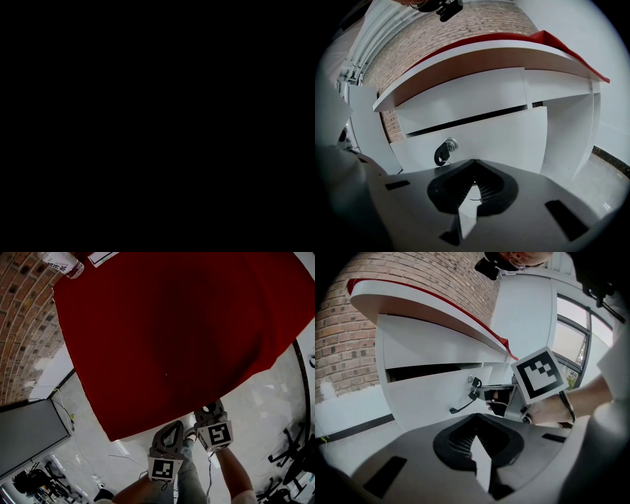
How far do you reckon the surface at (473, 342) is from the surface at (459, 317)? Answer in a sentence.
It's about 13.5 cm.
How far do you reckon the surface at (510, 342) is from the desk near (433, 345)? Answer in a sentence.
It's about 138.0 cm.
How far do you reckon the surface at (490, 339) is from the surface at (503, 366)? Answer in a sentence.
It's about 66.6 cm.
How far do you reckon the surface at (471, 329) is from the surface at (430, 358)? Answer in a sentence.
It's about 9.6 cm.
